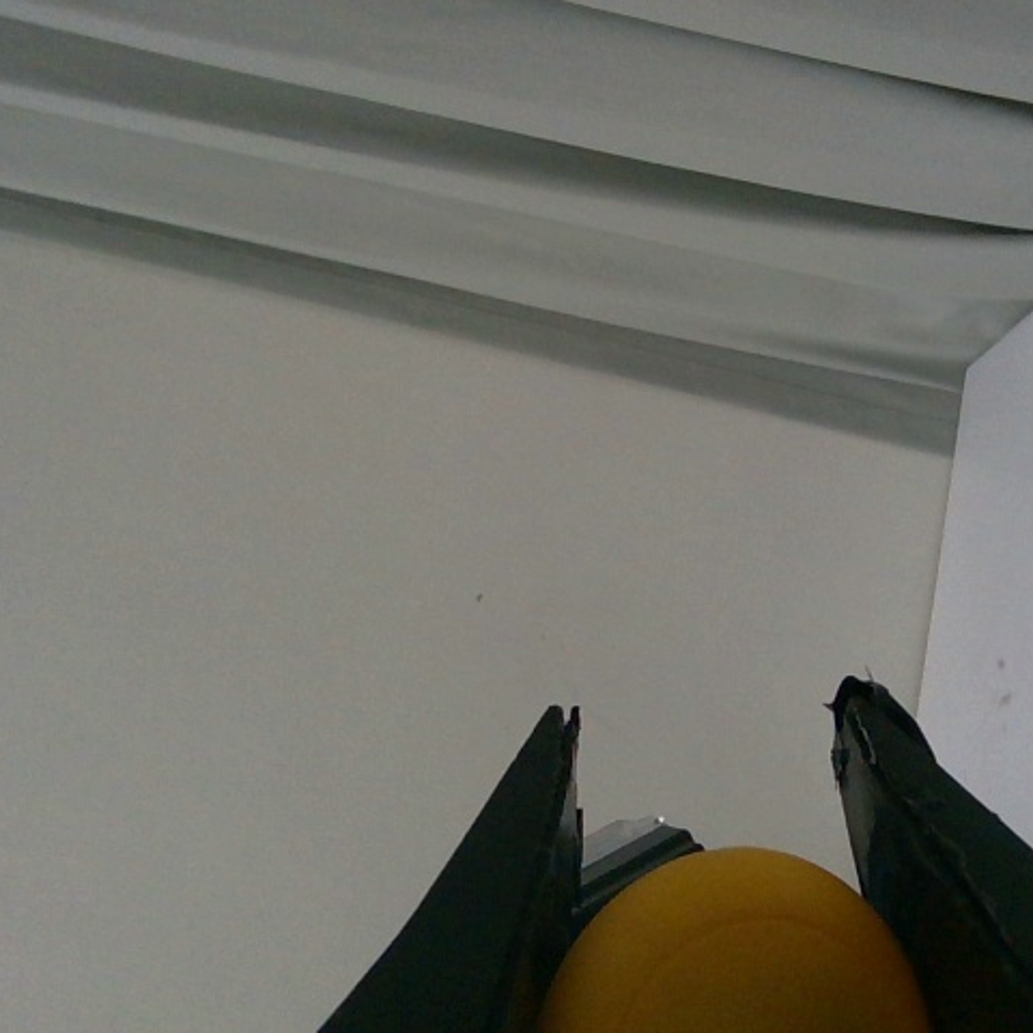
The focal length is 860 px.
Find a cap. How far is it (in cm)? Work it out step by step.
Position in the image: (741, 947)
Edges: (579, 940), (892, 940)
Span in the image = 892 − 579 = 313 px
Real span ≈ 2.8 cm
Distance = focal length × real span ÷ span in the image = 860 × 2.8 ÷ 313 = 7.7 cm
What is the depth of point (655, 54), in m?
0.474
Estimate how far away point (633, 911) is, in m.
0.075
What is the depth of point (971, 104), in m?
0.481
